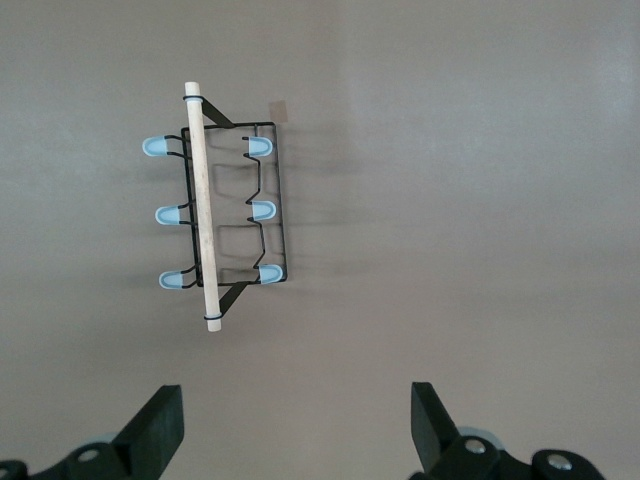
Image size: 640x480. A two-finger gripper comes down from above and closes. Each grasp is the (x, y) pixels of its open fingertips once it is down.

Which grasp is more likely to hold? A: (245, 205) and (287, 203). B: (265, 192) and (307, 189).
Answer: A

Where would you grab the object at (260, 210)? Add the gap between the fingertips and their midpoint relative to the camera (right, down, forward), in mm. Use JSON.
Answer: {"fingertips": [[264, 229], [267, 192]], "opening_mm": 41, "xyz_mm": [-63, -37, 430]}

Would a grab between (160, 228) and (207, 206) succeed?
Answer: Yes

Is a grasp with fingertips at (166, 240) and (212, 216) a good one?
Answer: No

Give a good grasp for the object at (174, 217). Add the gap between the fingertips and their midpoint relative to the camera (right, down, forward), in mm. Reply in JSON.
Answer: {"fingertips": [[176, 196], [184, 233]], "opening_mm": 42, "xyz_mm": [-159, -33, 431]}

